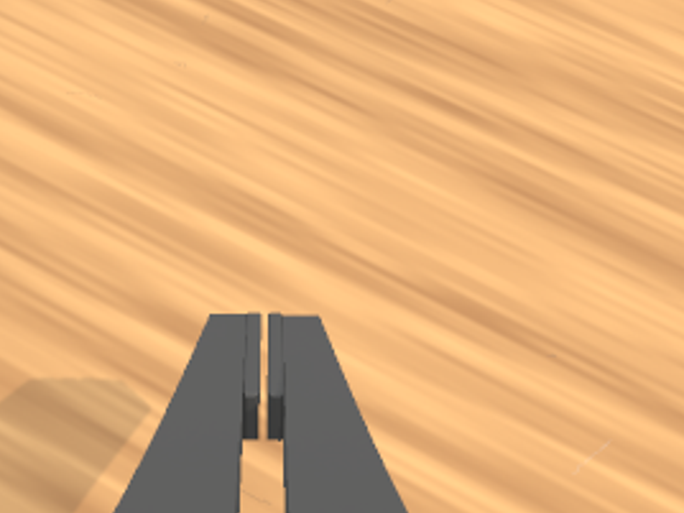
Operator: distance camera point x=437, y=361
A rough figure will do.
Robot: Approx. 17cm
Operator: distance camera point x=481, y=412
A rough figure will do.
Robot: Approx. 17cm
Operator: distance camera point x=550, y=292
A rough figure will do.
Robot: Approx. 18cm
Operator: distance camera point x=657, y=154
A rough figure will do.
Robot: Approx. 20cm
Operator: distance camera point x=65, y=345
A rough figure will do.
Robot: Approx. 17cm
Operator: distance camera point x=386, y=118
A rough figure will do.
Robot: Approx. 20cm
